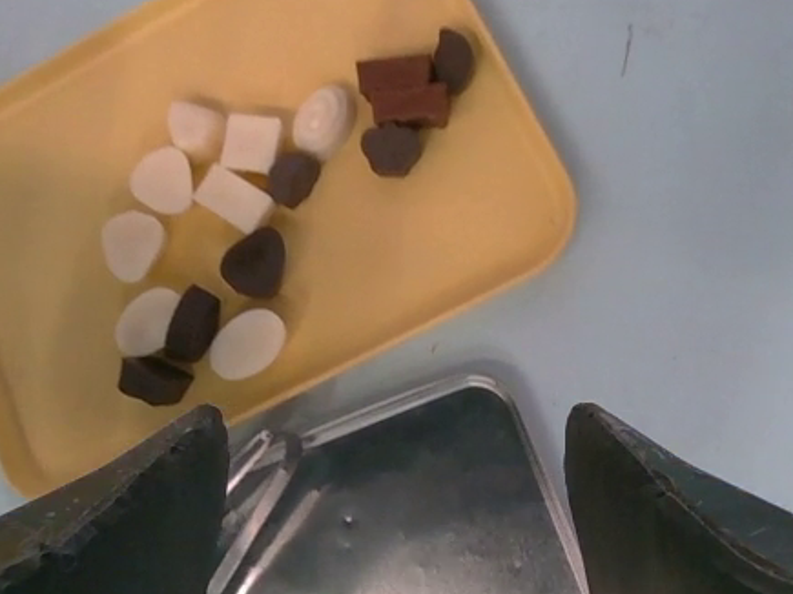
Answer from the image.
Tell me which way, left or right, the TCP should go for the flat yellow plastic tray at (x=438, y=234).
right
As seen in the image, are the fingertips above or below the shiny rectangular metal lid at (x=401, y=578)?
above
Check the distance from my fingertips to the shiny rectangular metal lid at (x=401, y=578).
8.8 in
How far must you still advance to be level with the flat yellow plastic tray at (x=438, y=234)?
7.3 in
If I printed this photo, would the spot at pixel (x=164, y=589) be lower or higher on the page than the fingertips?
lower
